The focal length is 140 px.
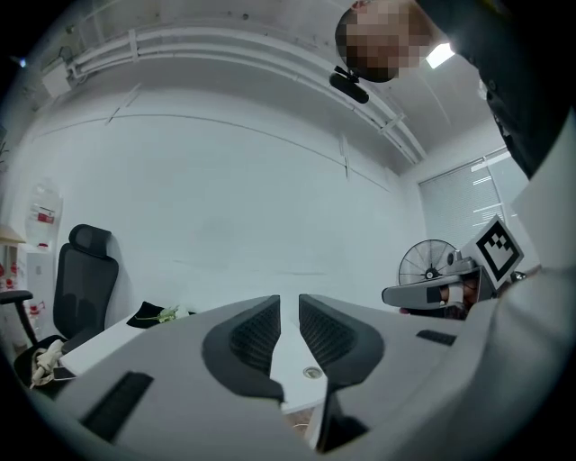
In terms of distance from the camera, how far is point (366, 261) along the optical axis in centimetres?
117.3

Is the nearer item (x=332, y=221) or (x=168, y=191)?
(x=168, y=191)

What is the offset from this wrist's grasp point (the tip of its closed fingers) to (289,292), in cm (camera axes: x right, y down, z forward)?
(-0.5, 35.1, 73.7)

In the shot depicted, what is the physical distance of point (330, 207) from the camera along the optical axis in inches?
43.57

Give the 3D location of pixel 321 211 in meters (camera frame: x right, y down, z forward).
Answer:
(0.263, -0.156, 1.063)

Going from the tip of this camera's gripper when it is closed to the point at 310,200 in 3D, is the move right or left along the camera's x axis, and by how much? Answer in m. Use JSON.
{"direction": "right", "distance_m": 0.164}

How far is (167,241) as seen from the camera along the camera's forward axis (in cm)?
62.5

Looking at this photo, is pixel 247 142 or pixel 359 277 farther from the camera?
pixel 359 277

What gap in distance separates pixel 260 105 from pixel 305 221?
1.24 meters

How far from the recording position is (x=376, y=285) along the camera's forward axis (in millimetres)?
1188

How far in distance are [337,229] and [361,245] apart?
0.32 m

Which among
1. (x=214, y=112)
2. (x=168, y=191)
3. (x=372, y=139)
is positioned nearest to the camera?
(x=168, y=191)

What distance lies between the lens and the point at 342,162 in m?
1.29

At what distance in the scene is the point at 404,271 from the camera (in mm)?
1422

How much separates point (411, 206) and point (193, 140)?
2.72 meters

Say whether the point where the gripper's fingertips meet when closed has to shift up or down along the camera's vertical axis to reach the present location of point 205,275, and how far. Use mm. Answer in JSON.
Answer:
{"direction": "down", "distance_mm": 198}

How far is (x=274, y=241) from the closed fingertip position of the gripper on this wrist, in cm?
76.8

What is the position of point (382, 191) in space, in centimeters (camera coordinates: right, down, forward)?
(119.9, -50.6, 151.8)

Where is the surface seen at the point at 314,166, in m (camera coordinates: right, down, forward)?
(0.227, -0.572, 1.128)

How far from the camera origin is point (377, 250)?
1.27 m

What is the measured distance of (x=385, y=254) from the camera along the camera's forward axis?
1320mm

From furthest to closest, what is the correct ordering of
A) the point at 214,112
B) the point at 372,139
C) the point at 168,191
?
1. the point at 372,139
2. the point at 214,112
3. the point at 168,191

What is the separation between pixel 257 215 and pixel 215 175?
1.292 feet

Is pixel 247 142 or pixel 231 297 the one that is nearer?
pixel 231 297

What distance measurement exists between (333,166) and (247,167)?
0.83 meters

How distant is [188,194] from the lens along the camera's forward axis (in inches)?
28.01

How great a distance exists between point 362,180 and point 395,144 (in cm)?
84.9
